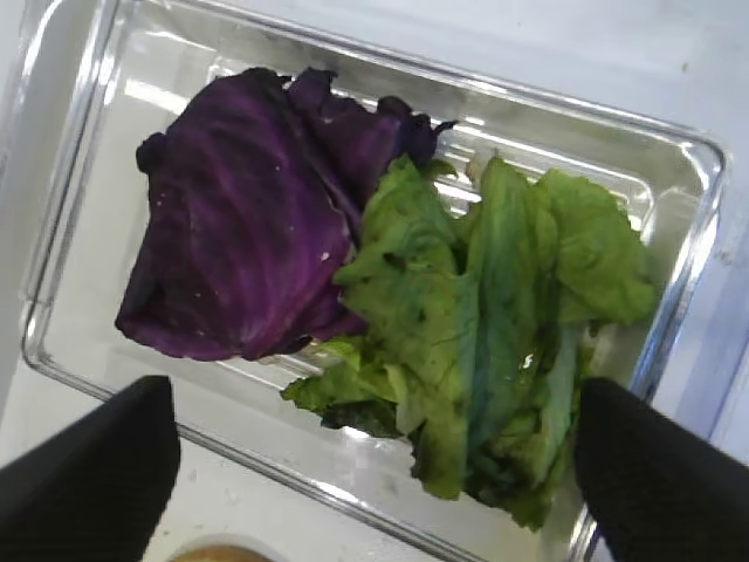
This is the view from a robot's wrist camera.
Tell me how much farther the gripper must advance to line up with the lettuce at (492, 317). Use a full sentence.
The approach-axis offset between the TCP and the lettuce at (492, 317) is 6.0 cm.

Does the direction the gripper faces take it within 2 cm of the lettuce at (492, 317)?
No

